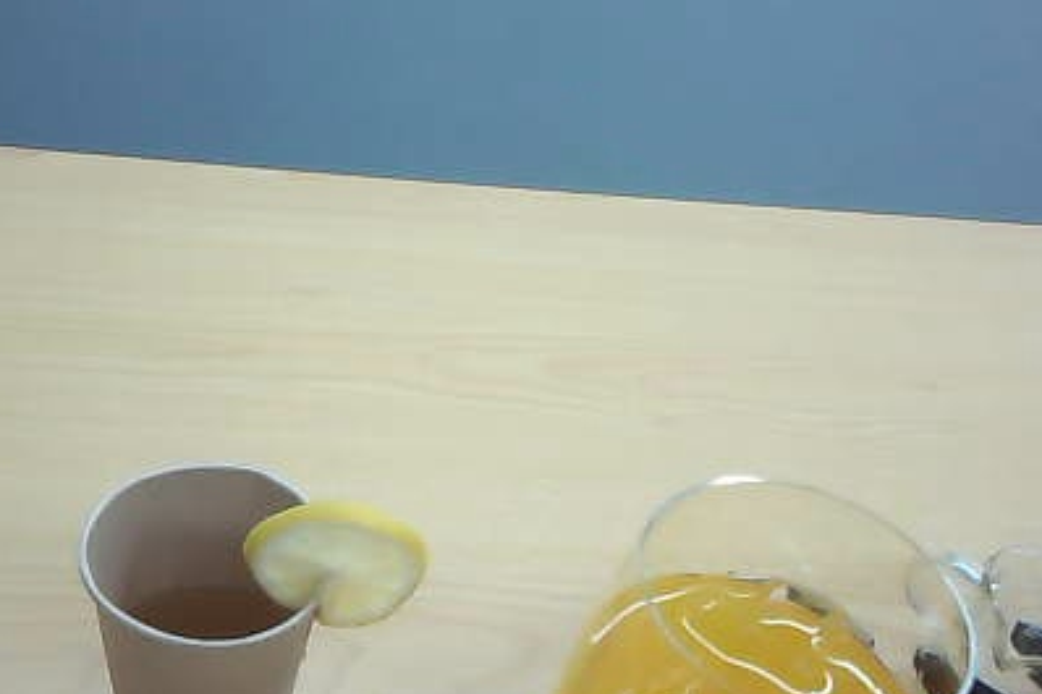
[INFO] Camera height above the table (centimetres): 35.5
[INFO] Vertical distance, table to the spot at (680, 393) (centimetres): 0.0
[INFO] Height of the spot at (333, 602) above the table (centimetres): 8.4
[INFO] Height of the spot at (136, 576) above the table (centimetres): 6.1
